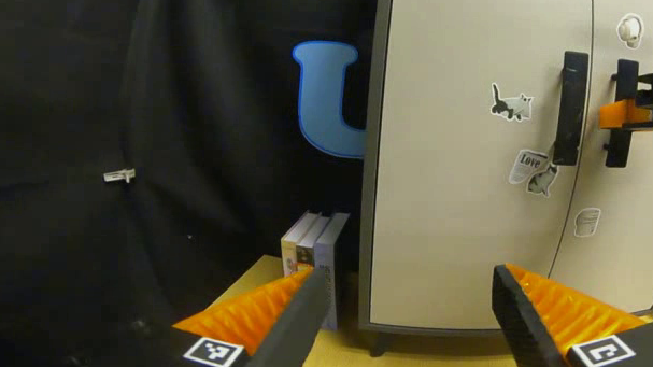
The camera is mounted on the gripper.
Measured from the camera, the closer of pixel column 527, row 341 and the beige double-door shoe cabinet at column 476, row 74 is pixel column 527, row 341.
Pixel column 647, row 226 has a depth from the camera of 33.4 cm.
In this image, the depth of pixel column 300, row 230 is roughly 65.9 cm.
